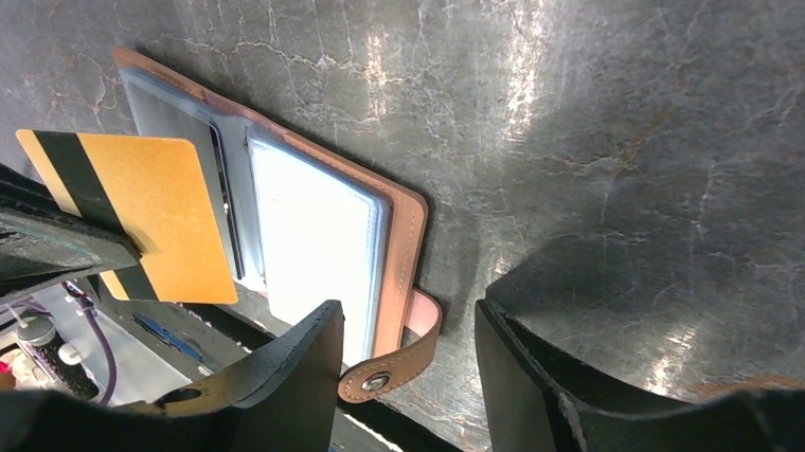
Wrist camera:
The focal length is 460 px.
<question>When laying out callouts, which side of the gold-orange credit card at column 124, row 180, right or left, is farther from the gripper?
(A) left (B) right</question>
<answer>(A) left</answer>
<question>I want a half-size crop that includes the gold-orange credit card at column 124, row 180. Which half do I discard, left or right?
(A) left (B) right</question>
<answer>(B) right</answer>
